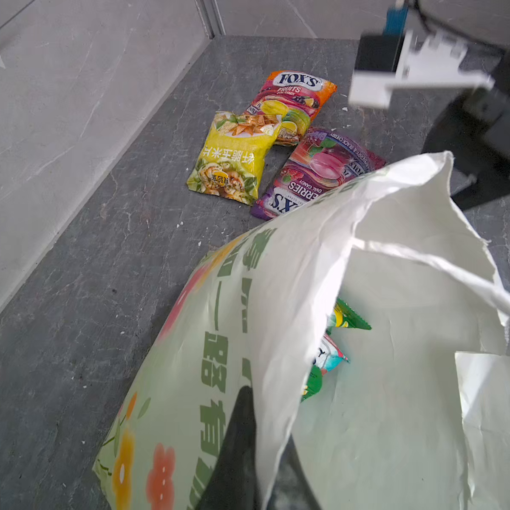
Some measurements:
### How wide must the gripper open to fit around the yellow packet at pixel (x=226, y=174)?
~10.2 centimetres

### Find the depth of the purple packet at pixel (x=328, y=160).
~39.1 centimetres

